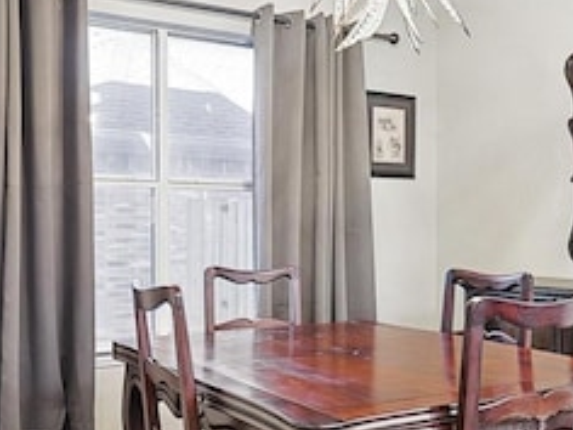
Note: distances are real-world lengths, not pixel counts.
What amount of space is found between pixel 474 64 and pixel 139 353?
2795mm

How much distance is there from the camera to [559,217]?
374 centimetres

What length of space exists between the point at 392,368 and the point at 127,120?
2076 mm

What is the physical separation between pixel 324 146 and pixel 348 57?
0.50 m

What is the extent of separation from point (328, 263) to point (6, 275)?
1478 millimetres

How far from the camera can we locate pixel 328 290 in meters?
3.89

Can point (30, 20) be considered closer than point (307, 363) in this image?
No

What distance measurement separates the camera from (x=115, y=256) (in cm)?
365

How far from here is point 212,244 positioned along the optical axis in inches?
154

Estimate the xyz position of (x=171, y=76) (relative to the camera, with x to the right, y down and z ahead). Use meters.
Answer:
(-0.53, -0.65, 3.79)

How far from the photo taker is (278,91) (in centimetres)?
384

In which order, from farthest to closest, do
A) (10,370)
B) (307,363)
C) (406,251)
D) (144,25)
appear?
(406,251) > (144,25) > (10,370) > (307,363)

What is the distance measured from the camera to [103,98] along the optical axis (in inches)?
143

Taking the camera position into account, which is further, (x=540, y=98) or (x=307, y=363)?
(x=540, y=98)

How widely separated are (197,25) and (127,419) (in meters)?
2.03

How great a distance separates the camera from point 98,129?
11.9 ft

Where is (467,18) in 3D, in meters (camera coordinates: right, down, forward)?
(0.99, -1.07, 4.33)

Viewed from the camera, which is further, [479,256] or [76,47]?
[479,256]

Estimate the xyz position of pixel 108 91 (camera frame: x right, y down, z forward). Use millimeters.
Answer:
(-797, -557, 3651)

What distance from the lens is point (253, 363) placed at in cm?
218

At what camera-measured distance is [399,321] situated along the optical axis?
4.40 metres

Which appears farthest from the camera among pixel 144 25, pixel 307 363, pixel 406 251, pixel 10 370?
pixel 406 251

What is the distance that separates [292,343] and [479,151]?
212 cm
